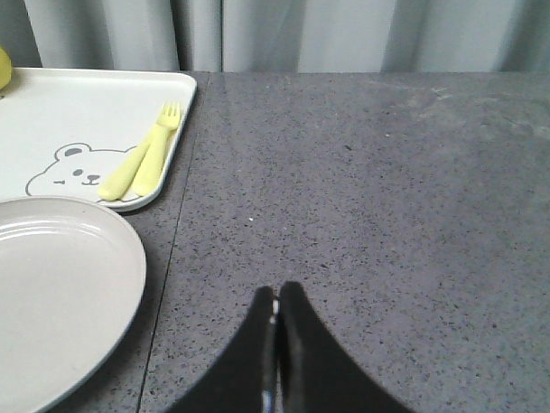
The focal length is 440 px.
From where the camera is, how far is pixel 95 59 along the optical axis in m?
0.648

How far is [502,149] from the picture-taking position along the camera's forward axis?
49.8cm

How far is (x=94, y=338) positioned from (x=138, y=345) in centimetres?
3.0

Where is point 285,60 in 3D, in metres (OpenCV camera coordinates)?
(0.016, -0.217, 0.655)

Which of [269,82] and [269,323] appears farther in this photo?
[269,82]

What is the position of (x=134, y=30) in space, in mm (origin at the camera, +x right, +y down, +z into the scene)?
(-189, -237, 598)

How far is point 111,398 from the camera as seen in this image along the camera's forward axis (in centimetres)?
28.1

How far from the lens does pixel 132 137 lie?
0.490 m

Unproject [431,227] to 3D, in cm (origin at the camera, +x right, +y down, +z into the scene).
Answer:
(14.0, 1.9, 40.0)

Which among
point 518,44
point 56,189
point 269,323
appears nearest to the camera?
point 269,323

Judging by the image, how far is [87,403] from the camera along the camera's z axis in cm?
27.9

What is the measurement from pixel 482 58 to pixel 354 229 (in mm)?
421

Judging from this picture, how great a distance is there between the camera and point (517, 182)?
1.485 ft

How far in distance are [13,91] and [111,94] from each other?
0.121 m

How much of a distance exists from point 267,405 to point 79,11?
66.8cm

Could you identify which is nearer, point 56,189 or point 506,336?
point 506,336

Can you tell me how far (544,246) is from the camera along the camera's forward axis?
38.6 centimetres

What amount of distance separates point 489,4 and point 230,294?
0.539m

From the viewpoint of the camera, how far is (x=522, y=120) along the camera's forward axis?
1.791ft

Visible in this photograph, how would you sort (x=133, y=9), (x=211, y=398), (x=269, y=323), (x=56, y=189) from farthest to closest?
(x=133, y=9) → (x=56, y=189) → (x=269, y=323) → (x=211, y=398)

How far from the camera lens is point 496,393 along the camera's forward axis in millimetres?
286

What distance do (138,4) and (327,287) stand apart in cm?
44.9
